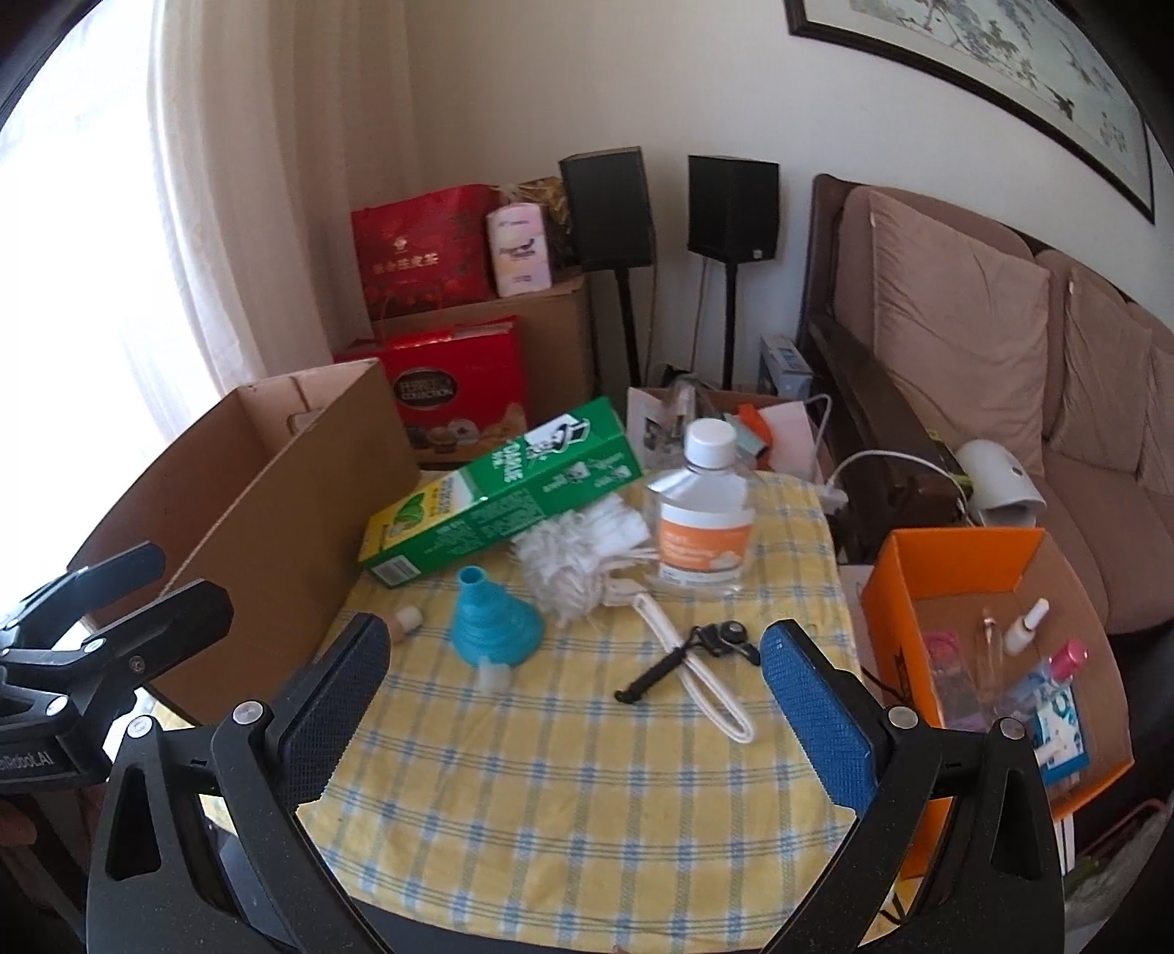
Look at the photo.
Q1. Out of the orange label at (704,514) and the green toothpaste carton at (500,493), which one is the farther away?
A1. the green toothpaste carton

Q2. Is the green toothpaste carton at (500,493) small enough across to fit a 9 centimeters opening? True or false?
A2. true

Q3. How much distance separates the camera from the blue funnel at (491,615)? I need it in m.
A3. 0.280 meters

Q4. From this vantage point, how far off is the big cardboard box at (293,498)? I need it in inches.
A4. 11.3 inches

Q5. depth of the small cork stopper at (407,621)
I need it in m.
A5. 0.315 meters

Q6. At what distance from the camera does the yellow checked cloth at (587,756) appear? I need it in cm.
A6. 23.9 centimeters

